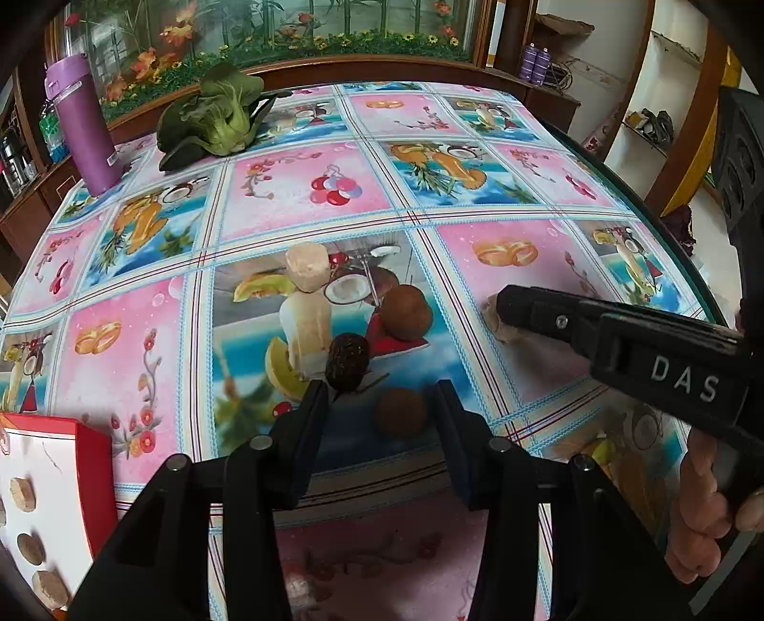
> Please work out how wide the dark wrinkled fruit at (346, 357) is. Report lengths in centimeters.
1.8 cm
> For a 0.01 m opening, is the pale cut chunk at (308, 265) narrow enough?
No
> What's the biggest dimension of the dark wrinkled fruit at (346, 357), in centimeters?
2.8 cm
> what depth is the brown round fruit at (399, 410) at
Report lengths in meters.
0.115 m
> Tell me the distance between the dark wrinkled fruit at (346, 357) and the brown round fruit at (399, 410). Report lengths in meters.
0.031 m
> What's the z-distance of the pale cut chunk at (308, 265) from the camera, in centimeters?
14.7 cm
